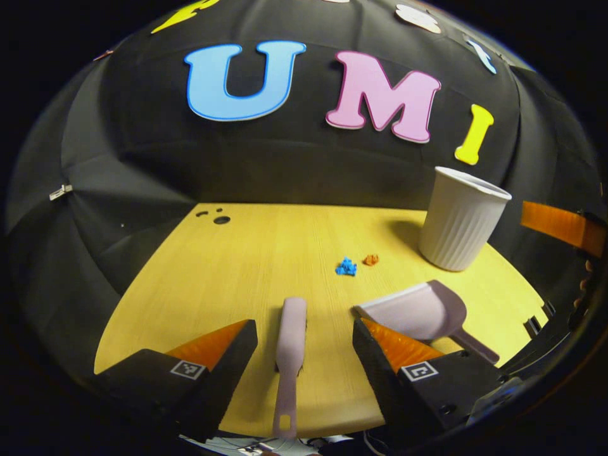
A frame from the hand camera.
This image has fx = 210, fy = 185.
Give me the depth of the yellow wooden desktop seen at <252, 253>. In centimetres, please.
Measured from the camera, the yellow wooden desktop seen at <252, 253> is 45.2 cm away.

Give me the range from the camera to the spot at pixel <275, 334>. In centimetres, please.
The distance between the lens and the spot at pixel <275, 334> is 27.0 cm.

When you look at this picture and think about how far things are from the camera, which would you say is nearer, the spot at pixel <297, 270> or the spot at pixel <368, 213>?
Of the spot at pixel <297, 270> and the spot at pixel <368, 213>, the lower depth value goes to the spot at pixel <297, 270>.

